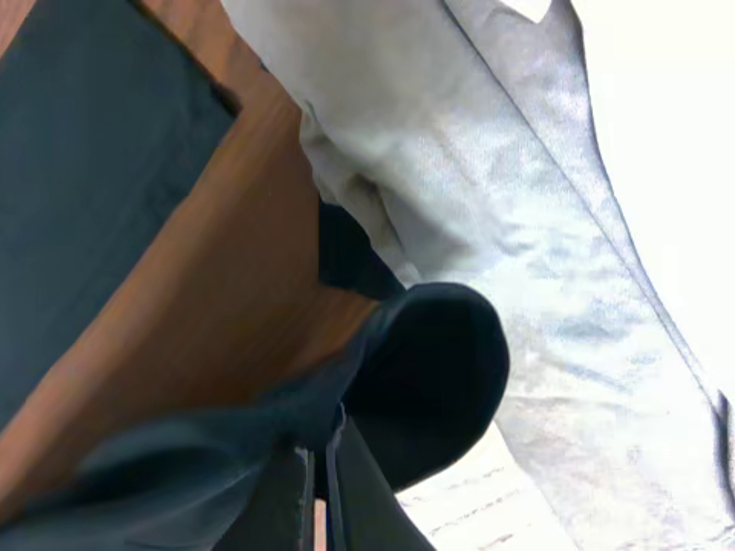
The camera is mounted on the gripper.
closest to lens, the spot at pixel (x=444, y=103) or the spot at pixel (x=84, y=329) ... The spot at pixel (x=444, y=103).
the spot at pixel (x=314, y=68) distance from viewpoint ... 200 mm.
farther from lens, the spot at pixel (x=406, y=167) or the spot at pixel (x=75, y=270) ... The spot at pixel (x=75, y=270).
